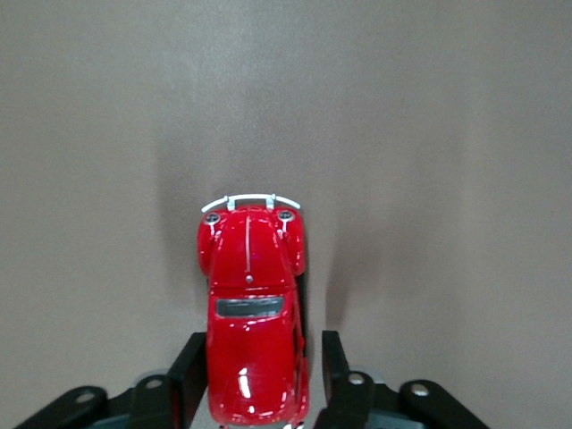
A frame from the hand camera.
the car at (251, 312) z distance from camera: 125 mm.
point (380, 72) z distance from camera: 148 mm.
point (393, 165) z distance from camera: 153 mm.
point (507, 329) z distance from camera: 161 mm.
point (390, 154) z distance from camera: 152 mm.
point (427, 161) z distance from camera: 153 mm.
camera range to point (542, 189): 154 mm.
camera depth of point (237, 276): 128 mm.
